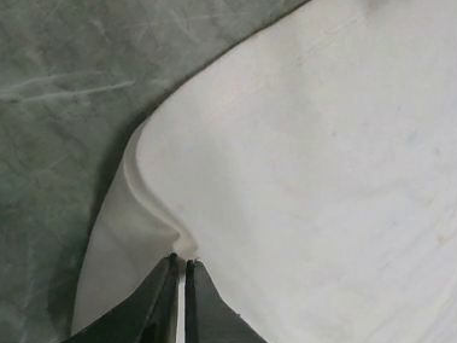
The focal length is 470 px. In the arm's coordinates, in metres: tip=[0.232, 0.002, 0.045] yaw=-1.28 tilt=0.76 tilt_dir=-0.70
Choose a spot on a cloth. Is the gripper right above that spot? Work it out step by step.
Cloth: at (364, 170)
Going straight down, the gripper lands at: (137, 234)
Offset right in the image ≈ 0.144 m
Offset up in the image ≈ -0.014 m, after correcting for the viewing angle (in raw pixels, the point is above the landing spot)
Image right, in the arm's axes = (cos(yaw), sin(yaw)) = (cos(-1.28), sin(-1.28)) = (0.287, -0.958)
Image up, in the arm's axes = (-sin(yaw), cos(yaw)) = (0.958, 0.287)
Move = offset right · image right + offset up · image up = 0.144 · (0.287, -0.958) + (-0.014) · (0.958, 0.287) = (0.028, -0.142) m
New position = tip + move = (0.232, 0.002) + (0.028, -0.142) = (0.260, -0.140) m
Distance to move = √(0.028² + (-0.142)²) = 0.145 m
Lined up (within 0.02 m)? 0.145 ≥ 0.02, so no
